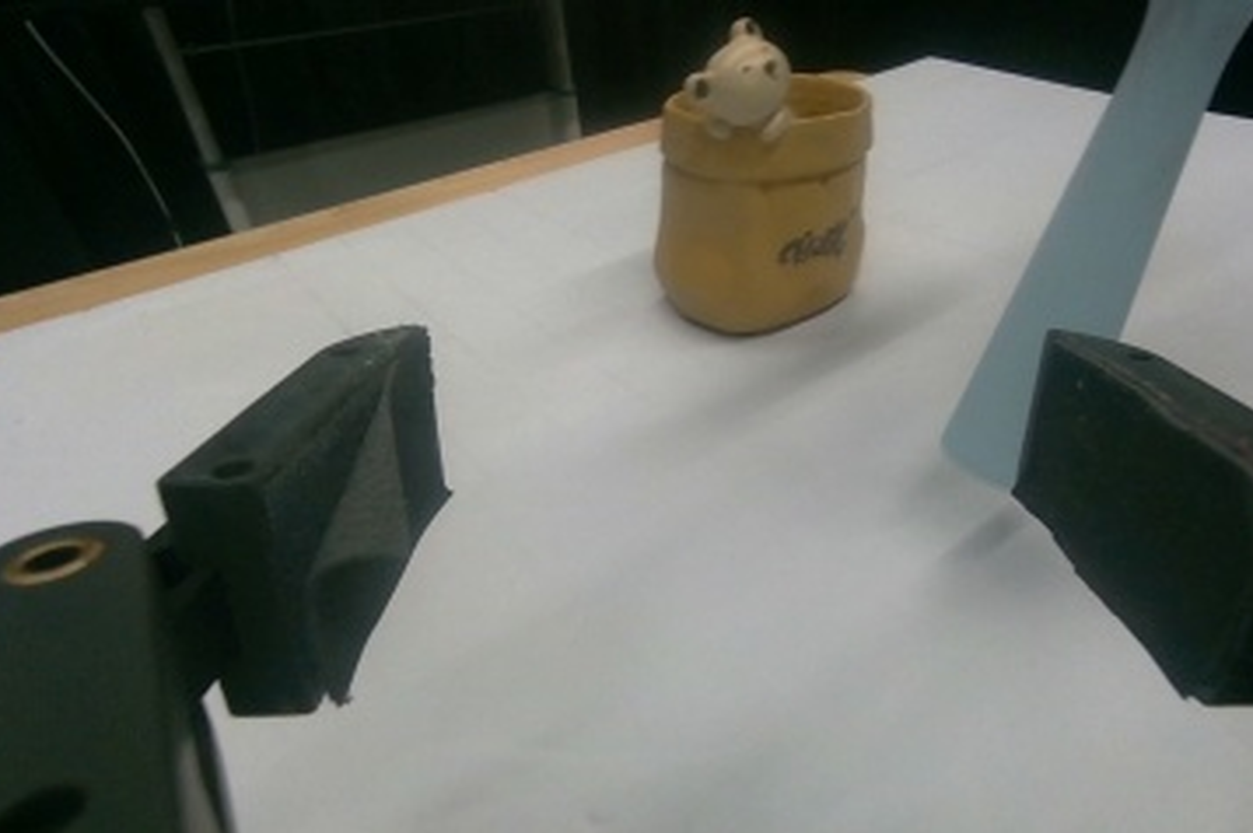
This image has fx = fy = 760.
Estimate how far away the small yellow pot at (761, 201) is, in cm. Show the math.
True size ≈ 7.2 cm
Edges: (662, 197), (858, 208)
Size in the image = √((858 − 662)² + (208 − 197)²) = 196 px
Distance from the camera = focal length × true size ÷ size in the image = 760 × 7.2 ÷ 196 = 27.9 cm
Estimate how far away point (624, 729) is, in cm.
16.2
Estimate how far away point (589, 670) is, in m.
0.174
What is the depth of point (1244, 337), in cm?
27.4
